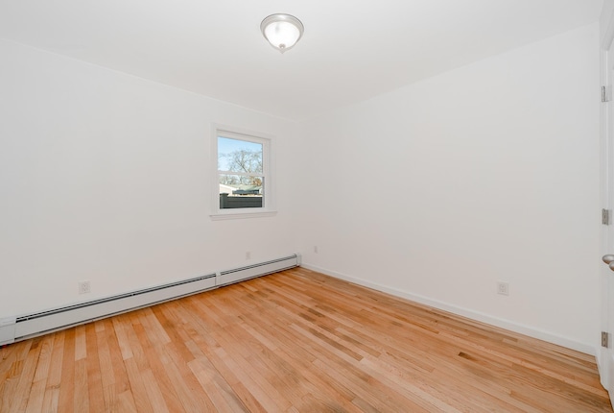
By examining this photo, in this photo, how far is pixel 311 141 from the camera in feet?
13.8

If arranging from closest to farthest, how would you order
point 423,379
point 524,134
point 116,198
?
point 423,379 < point 524,134 < point 116,198

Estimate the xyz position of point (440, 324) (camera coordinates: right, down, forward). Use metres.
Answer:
(1.30, 1.14, 2.40)

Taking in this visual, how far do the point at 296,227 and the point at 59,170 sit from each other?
3.13 meters

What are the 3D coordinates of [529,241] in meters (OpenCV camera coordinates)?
(1.96, 0.31, 2.18)

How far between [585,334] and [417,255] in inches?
54.4

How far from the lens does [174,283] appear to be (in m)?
3.00

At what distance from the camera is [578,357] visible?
6.19ft

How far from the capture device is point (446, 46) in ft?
7.29

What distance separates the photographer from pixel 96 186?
8.37ft

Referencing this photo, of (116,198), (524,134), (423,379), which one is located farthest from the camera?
(116,198)

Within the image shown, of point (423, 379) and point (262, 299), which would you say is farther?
point (262, 299)

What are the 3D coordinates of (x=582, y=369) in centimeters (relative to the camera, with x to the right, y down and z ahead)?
(196, 116, 176)

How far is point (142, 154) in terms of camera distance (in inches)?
112

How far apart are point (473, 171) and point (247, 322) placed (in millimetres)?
2728

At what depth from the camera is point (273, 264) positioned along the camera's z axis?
13.2 ft

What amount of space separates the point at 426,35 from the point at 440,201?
1.59 meters

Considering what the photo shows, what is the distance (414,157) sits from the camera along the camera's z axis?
2924 millimetres

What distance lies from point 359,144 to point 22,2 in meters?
3.29

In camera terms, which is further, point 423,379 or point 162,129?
point 162,129

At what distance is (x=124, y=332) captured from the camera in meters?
2.29

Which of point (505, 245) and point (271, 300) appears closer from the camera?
point (505, 245)

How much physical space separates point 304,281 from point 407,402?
2248 millimetres
